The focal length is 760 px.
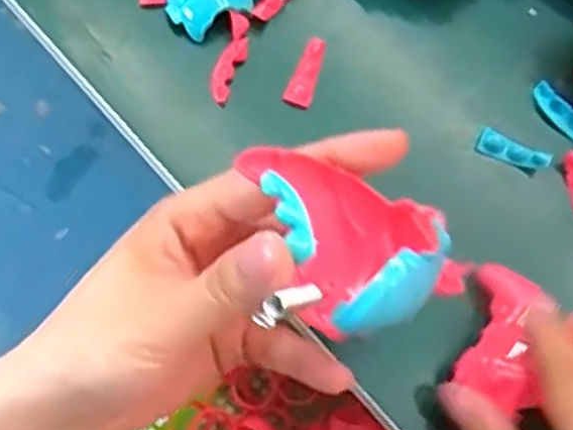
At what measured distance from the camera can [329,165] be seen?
9.25 inches

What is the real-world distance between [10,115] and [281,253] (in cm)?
101.9

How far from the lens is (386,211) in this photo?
0.242 meters

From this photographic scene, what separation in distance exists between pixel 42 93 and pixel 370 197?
99.9cm

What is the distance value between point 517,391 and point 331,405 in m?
0.169

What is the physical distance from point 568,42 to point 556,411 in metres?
0.196

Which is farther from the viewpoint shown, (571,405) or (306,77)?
(306,77)

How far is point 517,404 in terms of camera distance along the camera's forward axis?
28.5 centimetres

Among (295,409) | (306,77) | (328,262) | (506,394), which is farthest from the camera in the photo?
(295,409)

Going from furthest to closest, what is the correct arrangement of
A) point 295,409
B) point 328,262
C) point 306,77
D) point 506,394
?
1. point 295,409
2. point 306,77
3. point 506,394
4. point 328,262

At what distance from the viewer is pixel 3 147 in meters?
1.125

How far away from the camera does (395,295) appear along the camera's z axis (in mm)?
209

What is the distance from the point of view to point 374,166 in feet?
0.777

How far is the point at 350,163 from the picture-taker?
0.774ft

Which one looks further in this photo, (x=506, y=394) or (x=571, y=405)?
(x=506, y=394)

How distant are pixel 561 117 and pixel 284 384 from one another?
0.684ft

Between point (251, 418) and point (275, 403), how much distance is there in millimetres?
20

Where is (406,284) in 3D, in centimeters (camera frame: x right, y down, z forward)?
(3.2, 1.9, 21.0)

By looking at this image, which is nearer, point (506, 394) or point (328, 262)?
point (328, 262)

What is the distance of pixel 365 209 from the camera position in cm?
24.2

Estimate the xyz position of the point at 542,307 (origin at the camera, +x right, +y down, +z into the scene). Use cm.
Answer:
(9.4, 3.4, 29.0)

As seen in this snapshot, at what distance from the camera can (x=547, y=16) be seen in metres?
0.377

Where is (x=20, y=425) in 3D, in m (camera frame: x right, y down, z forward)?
(-0.088, 0.070, 0.248)
